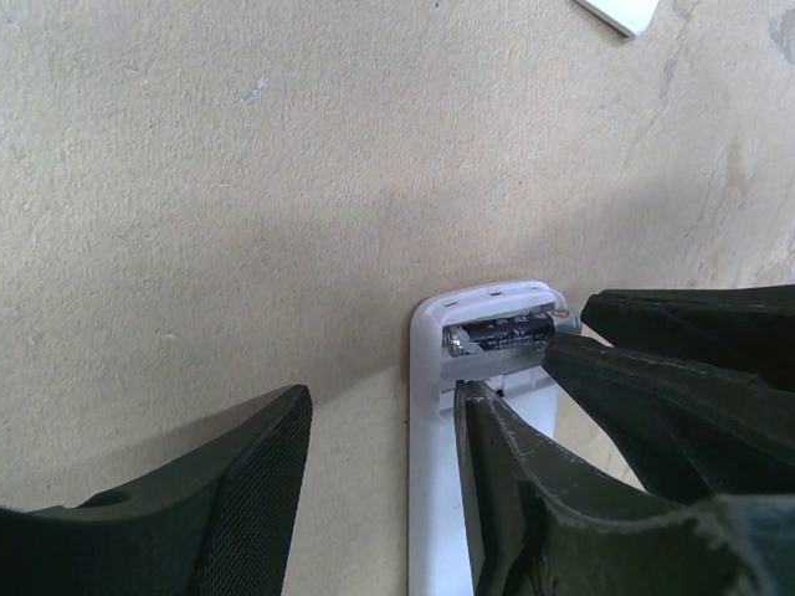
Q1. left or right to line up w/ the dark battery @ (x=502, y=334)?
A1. Right.

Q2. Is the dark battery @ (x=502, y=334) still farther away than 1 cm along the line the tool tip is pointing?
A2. Yes.

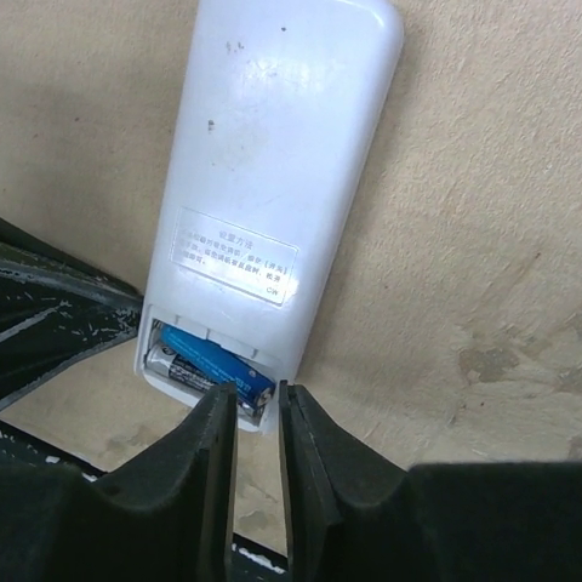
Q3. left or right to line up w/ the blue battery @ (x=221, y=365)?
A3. Left.

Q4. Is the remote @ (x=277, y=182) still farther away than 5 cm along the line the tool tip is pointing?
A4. No.

